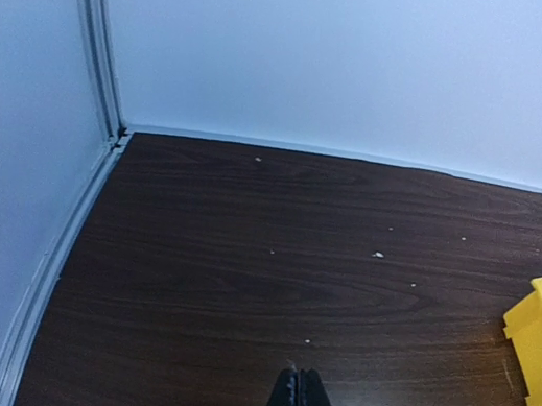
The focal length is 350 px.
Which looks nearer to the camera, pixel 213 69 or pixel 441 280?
pixel 441 280

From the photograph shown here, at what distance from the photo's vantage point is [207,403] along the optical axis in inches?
10.78

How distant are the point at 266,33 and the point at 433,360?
0.441 m

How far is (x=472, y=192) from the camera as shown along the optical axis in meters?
0.500

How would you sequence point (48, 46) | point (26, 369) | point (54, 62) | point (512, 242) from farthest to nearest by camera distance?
point (512, 242) → point (54, 62) → point (48, 46) → point (26, 369)

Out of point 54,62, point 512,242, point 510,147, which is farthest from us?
point 510,147

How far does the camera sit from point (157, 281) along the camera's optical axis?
354mm

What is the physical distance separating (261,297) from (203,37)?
34.4cm

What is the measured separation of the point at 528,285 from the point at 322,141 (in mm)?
382

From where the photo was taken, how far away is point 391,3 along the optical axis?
37.8cm

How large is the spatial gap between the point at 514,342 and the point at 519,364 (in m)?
0.028

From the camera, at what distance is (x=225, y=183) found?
0.463 meters

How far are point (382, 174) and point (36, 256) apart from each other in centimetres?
48.5

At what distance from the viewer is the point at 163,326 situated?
1.052 ft

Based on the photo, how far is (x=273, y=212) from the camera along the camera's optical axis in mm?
435

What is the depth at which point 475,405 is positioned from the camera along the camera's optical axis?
0.904 feet

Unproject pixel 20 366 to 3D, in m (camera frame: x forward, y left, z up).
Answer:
(0.265, 0.254, -0.162)

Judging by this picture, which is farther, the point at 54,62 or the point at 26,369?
the point at 54,62

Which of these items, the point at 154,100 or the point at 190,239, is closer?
the point at 190,239

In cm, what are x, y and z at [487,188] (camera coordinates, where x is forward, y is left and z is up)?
(51.3, -36.2, 2.5)

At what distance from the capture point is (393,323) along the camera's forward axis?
34.2 centimetres

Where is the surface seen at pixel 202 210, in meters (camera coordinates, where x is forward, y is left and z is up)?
(0.426, 0.085, -0.009)

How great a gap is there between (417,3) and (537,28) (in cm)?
19.0
